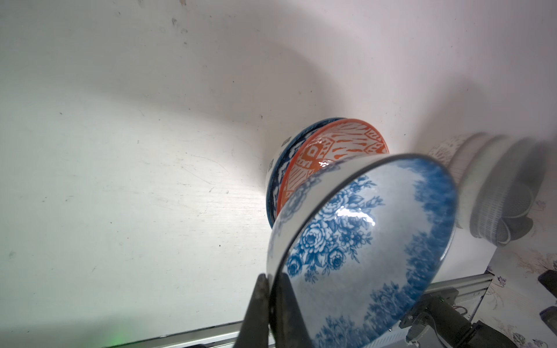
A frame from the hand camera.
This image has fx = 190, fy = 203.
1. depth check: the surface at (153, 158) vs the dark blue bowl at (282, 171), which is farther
surface at (153, 158)
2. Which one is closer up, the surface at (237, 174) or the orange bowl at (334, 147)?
orange bowl at (334, 147)
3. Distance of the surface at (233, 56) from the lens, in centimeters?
16.3
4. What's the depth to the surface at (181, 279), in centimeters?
20.6
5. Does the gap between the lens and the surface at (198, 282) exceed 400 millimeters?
no
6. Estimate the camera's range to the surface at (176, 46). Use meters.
0.148
